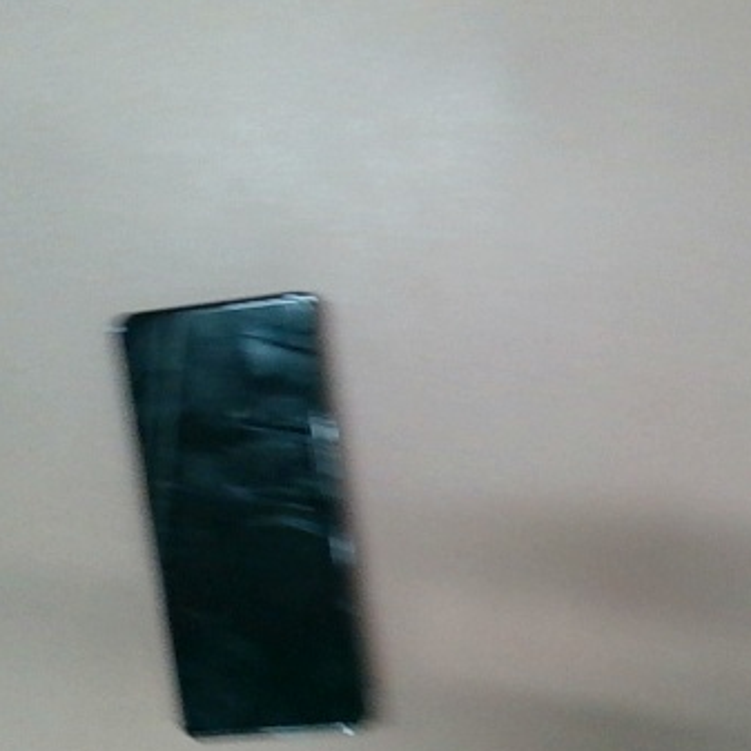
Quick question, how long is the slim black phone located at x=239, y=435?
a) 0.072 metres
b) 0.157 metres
b
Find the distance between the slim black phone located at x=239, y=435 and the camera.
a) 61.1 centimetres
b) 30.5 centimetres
b
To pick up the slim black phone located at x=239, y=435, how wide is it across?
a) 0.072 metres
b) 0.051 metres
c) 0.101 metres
a
